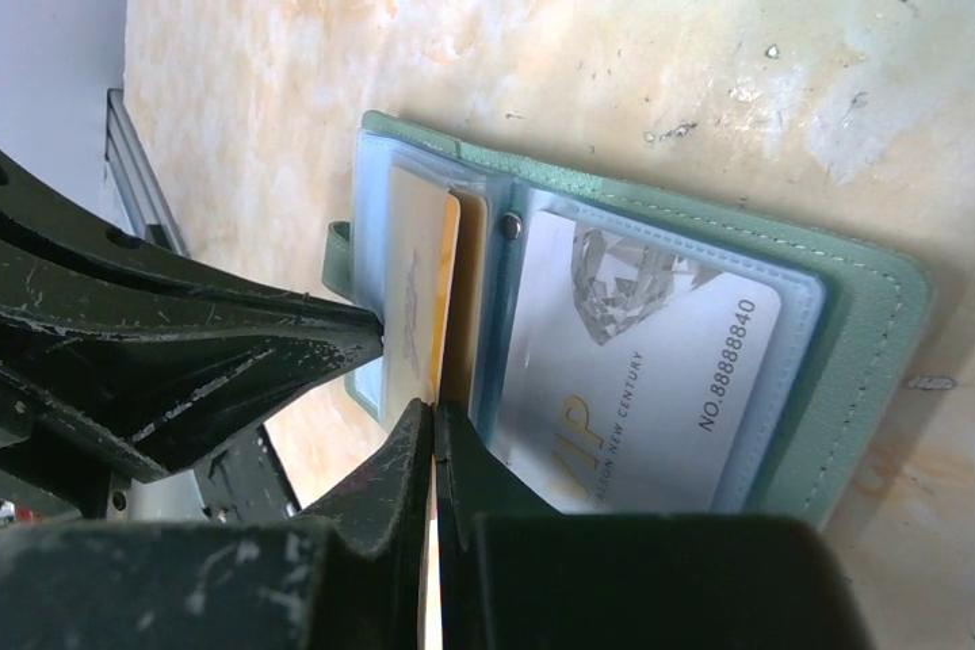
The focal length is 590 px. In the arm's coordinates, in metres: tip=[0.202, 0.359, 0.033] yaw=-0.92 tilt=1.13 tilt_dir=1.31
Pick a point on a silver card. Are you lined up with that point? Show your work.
Silver card: at (653, 366)
Where the gripper would land if lowered vertically: (500, 400)
Error right in the image ≈ 0.056 m
Error up in the image ≈ 0.017 m
Image right, in the arm's axes = (cos(yaw), sin(yaw)) = (cos(-0.92), sin(-0.92)) = (0.606, -0.796)
Image up, in the arm's axes = (-sin(yaw), cos(yaw)) = (0.796, 0.606)
Move = error right × image right + error up × image up = 0.056 × (0.606, -0.796) + 0.017 × (0.796, 0.606) = (0.047, -0.034) m
Goal = tip + move = (0.202, 0.359) + (0.047, -0.034) = (0.249, 0.325) m
Distance to move = √(0.047² + (-0.034)²) = 0.058 m
Lined up (within 0.02 m)? 0.058 ≥ 0.02, so no
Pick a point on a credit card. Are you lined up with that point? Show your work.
Credit card: at (421, 283)
Where the gripper would land if lowered vertically: (500, 400)
Error right in the image ≈ -0.009 m
Error up in the image ≈ 0.032 m
Image right, in the arm's axes = (cos(yaw), sin(yaw)) = (cos(-0.92), sin(-0.92)) = (0.606, -0.796)
Image up, in the arm's axes = (-sin(yaw), cos(yaw)) = (0.796, 0.606)
Move = error right × image right + error up × image up = -0.009 × (0.606, -0.796) + 0.032 × (0.796, 0.606) = (0.020, 0.027) m
Goal = tip + move = (0.202, 0.359) + (0.020, 0.027) = (0.222, 0.386) m
Distance to move = √(0.020² + 0.027²) = 0.034 m
Lined up (within 0.02 m)? 0.034 ≥ 0.02, so no
